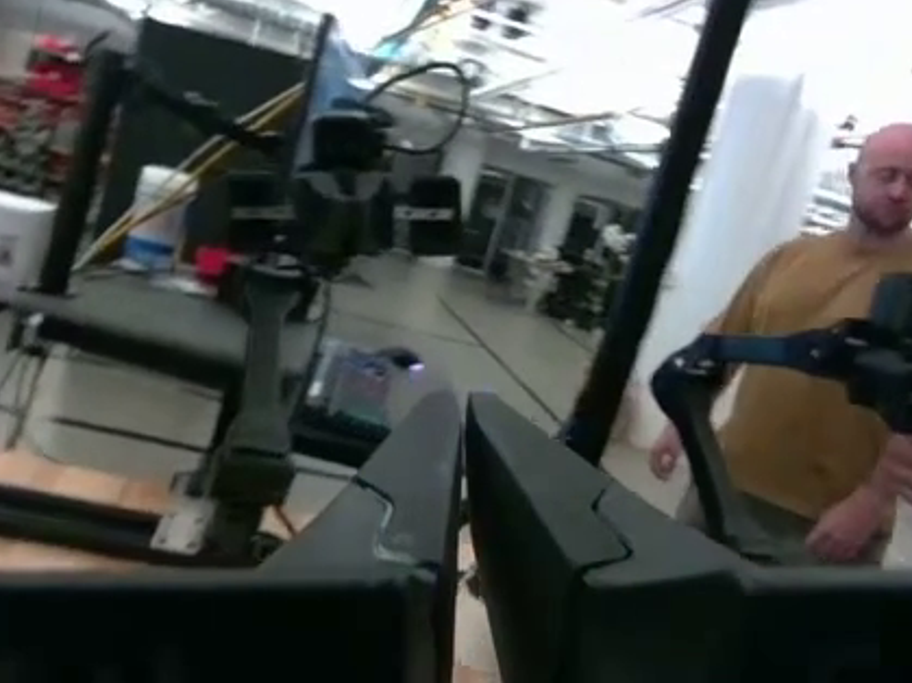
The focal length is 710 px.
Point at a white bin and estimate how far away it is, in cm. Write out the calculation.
Pixel: (11, 218)
Edges: (6, 287), (11, 194)
Size in pixels = sqrt((11 - 6)^2 + (287 - 194)^2) = 93 px
Actual size ≈ 43.3 cm
Depth = focal length * actual size / size in pixels = 710 * 43.3 / 93 = 330.6 cm
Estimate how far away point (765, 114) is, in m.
2.949
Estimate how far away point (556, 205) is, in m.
4.355
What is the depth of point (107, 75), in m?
1.044
